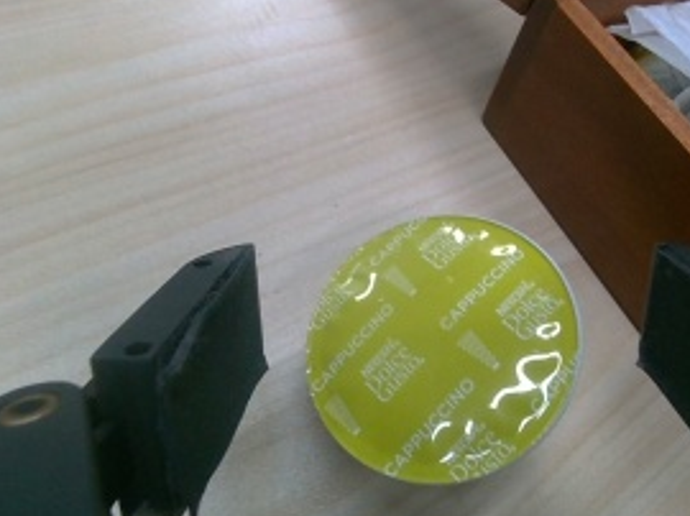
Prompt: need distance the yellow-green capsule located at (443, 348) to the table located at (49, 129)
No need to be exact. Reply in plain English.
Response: ~123 mm

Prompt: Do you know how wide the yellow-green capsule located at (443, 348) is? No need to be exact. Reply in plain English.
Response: Approximately 54 mm.

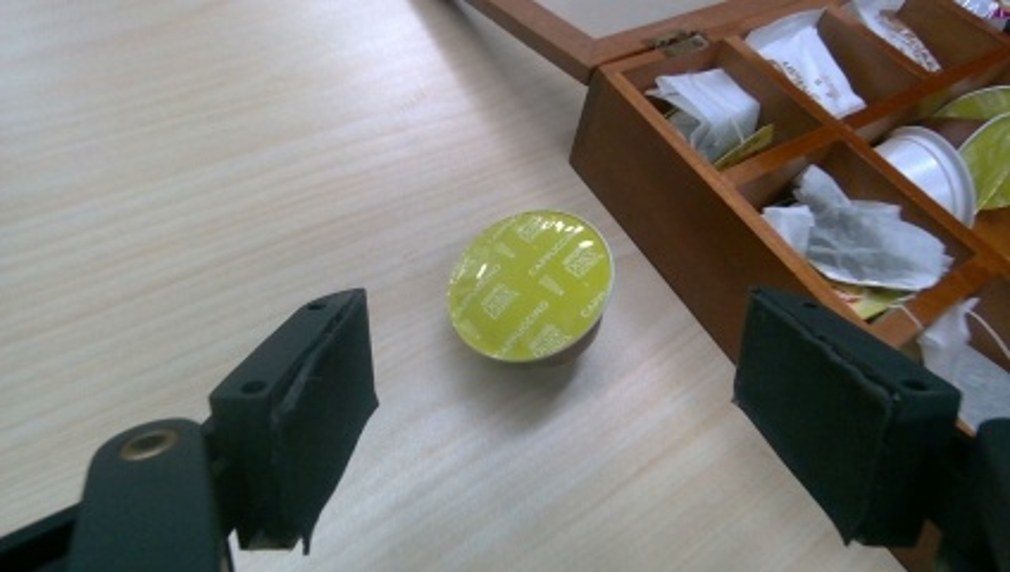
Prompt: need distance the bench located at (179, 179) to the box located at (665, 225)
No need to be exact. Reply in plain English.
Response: ~193 mm

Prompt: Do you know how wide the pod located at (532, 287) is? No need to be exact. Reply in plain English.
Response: Approximately 52 mm.

